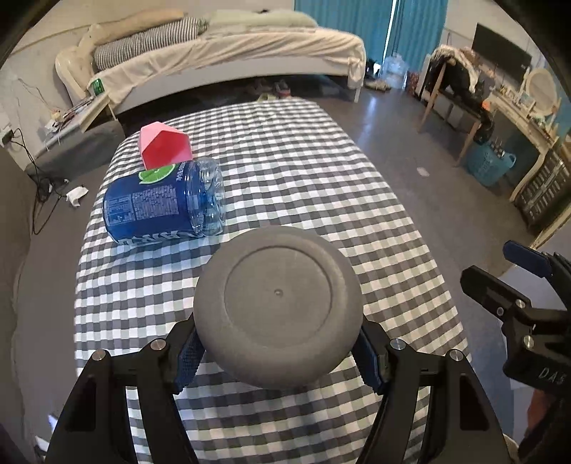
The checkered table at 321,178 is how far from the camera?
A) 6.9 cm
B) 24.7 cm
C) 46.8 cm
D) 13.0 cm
B)
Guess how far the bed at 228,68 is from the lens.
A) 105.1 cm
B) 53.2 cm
A)
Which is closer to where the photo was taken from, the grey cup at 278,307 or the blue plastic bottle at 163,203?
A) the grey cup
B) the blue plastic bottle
A)
